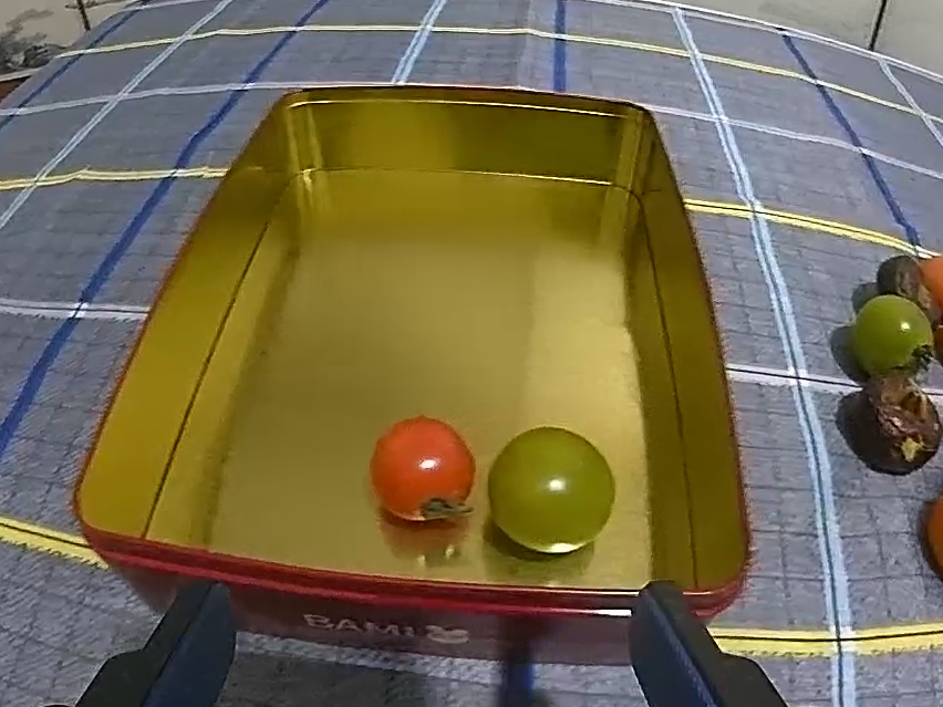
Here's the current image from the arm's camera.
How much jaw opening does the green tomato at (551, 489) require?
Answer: 3.6 cm or so.
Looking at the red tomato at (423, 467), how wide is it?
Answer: It's about 3.2 cm across.
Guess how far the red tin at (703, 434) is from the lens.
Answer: The depth is 19.7 cm.
